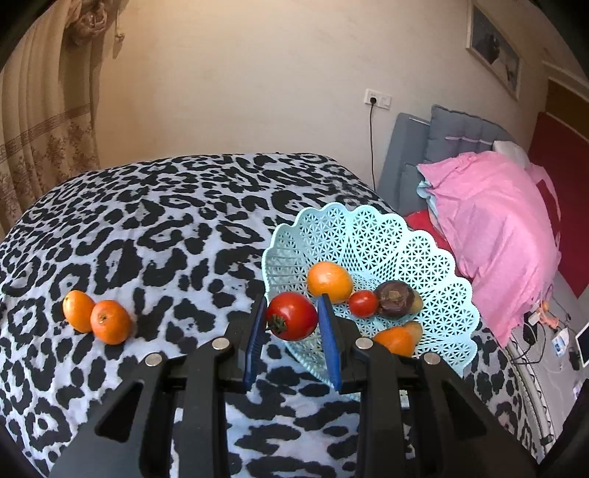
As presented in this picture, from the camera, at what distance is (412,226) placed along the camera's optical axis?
1.138 metres

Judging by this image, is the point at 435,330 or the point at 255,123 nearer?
the point at 435,330

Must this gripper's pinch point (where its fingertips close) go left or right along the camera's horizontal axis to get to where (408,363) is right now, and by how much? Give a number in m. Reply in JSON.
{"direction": "right", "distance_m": 0.045}

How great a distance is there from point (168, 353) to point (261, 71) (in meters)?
1.125

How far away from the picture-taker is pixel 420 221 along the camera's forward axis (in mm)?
1118

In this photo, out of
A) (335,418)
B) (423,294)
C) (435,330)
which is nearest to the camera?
(335,418)

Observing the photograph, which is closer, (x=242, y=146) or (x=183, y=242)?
(x=183, y=242)

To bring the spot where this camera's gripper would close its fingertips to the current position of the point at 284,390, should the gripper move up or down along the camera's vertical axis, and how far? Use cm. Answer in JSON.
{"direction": "down", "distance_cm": 8.0}

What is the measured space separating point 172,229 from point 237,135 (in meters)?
0.920

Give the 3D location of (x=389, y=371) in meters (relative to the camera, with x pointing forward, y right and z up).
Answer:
(0.062, 0.032, -0.043)

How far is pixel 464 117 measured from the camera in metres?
0.940

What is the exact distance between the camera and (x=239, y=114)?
94.4 centimetres

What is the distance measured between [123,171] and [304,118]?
36.79 inches

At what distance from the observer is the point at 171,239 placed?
0.792 ft

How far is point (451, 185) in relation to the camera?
0.973 m

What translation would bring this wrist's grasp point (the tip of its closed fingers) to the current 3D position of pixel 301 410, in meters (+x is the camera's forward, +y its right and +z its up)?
(0.007, 0.008, -0.092)

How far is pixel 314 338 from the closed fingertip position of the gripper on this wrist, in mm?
62

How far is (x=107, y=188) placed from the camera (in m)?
0.300

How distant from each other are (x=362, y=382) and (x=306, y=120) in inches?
46.83

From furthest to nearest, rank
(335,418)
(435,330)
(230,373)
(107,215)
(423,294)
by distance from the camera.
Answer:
1. (107,215)
2. (423,294)
3. (435,330)
4. (335,418)
5. (230,373)

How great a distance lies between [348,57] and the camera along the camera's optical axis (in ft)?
2.796

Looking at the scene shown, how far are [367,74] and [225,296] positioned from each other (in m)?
1.292

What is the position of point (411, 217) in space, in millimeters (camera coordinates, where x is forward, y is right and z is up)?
(1169, 682, 145)

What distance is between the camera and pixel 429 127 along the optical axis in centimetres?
104.9

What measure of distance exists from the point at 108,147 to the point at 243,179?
41.52 inches

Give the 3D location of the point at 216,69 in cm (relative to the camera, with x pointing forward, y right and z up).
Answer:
(77.3, -34.5, 79.6)

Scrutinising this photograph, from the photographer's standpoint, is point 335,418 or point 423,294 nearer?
point 335,418
